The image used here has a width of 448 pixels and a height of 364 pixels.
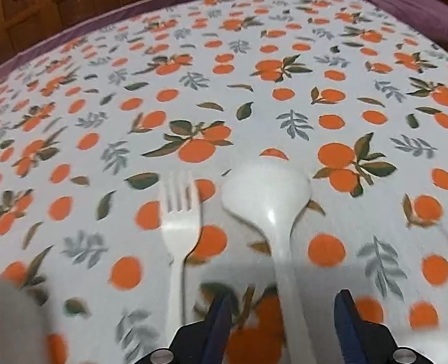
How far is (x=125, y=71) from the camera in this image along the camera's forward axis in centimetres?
32.7

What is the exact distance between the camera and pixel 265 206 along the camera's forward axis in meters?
0.169

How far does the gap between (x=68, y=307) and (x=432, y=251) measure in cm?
22.3

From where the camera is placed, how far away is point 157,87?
0.951 ft

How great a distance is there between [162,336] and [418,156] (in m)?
0.212

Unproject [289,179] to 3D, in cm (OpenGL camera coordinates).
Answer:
(3.8, 0.2, -17.6)

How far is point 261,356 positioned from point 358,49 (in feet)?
1.082

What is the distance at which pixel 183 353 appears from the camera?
8.2 centimetres

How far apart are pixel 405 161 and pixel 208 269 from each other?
157mm

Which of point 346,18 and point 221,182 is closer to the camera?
point 221,182

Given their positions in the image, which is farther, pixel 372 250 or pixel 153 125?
pixel 153 125

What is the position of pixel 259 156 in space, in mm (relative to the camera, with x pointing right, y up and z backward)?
(24, 18, -211)

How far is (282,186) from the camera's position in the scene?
0.569ft

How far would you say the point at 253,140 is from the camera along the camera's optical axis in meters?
0.222

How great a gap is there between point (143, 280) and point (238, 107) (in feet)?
0.510

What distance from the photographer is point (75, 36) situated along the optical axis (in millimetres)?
808

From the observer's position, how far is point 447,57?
0.304 m

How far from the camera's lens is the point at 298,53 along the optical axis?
0.306m

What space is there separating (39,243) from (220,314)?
161 mm

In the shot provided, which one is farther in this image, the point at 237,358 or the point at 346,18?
the point at 346,18

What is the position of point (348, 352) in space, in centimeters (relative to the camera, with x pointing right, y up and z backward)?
(4.0, -5.6, -8.4)

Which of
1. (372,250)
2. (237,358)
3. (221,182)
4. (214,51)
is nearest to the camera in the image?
(237,358)

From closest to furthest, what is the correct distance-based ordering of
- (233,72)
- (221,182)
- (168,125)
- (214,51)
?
(221,182) < (168,125) < (233,72) < (214,51)
